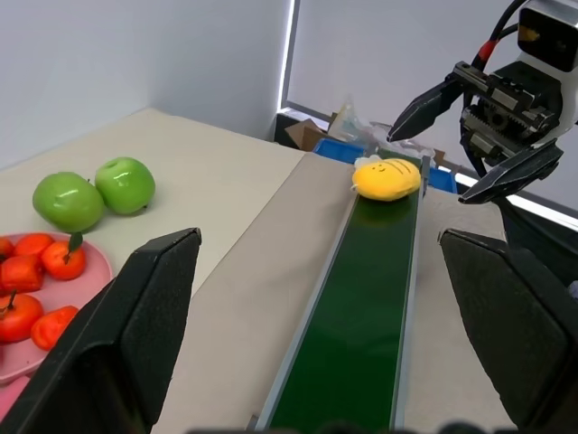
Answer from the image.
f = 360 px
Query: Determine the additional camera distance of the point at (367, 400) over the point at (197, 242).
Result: 14 centimeters
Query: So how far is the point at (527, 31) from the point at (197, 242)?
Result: 25 centimeters
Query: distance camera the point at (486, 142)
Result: 26 centimeters
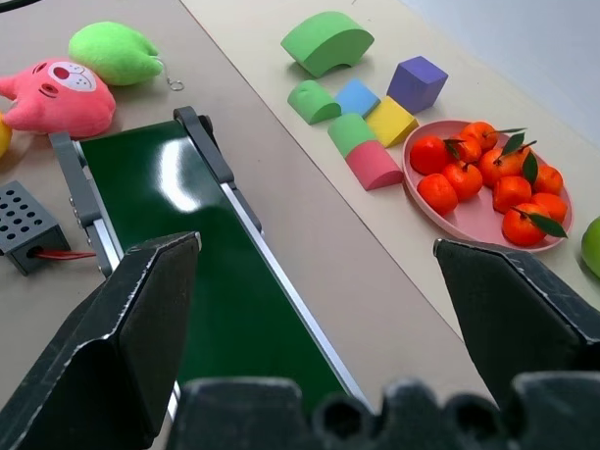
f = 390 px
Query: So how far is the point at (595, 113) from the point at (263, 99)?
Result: 43 centimeters
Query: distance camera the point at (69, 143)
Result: 28 centimeters
